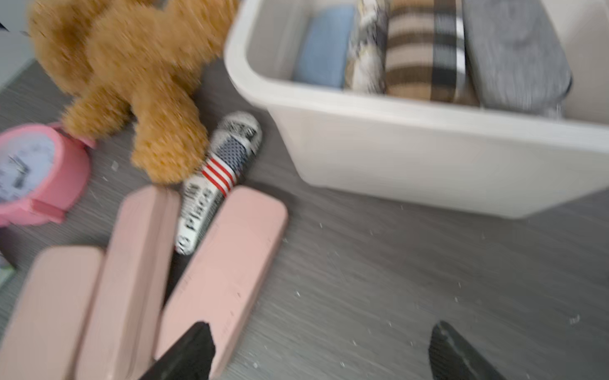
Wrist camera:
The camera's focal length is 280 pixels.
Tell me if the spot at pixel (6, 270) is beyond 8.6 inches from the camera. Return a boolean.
True
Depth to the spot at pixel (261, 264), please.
Approx. 10.8 inches.
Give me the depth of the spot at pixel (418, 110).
Approx. 5.8 inches.
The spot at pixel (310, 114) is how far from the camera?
Approx. 6.4 inches.
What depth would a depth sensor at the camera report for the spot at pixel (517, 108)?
Approx. 7.2 inches.
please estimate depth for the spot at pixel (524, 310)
Approx. 10.2 inches.
